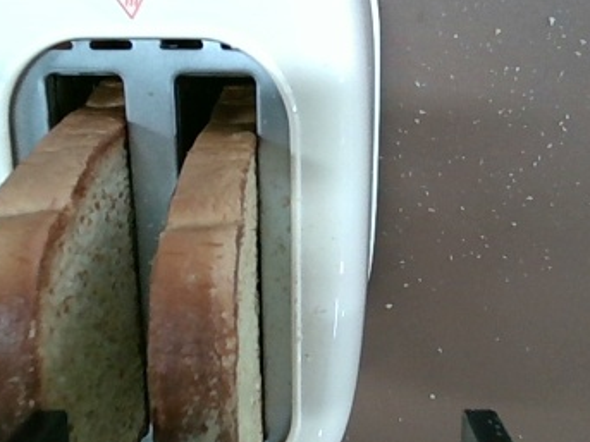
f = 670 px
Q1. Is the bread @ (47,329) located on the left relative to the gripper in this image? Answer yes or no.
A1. yes

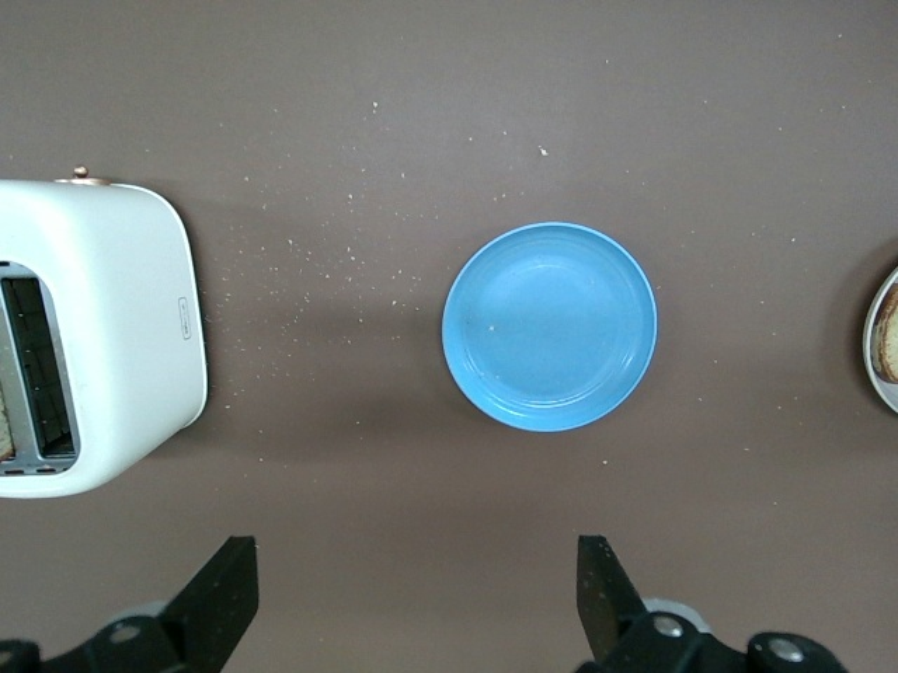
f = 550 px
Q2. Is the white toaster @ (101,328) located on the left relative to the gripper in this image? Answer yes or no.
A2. yes

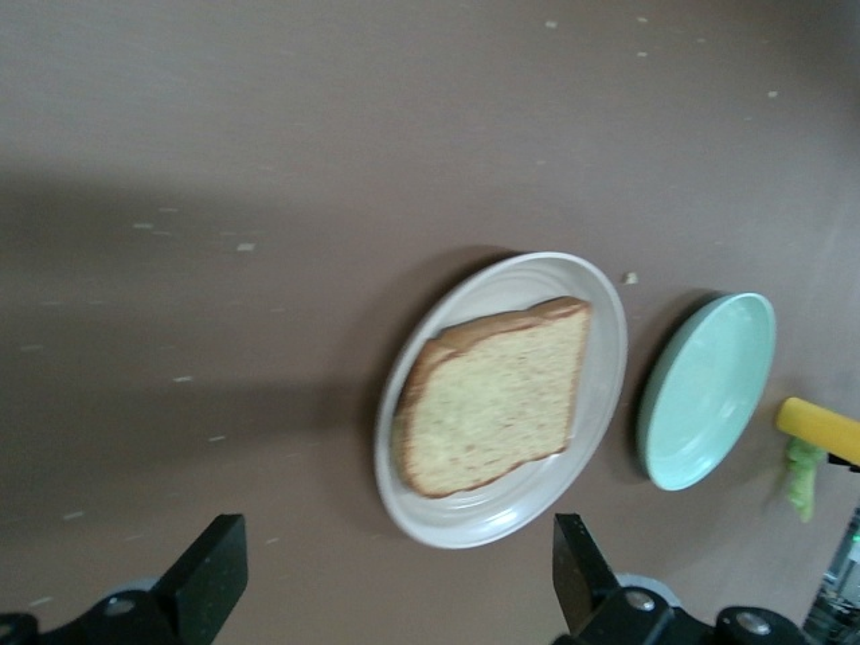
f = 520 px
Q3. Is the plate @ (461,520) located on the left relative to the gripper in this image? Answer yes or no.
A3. no

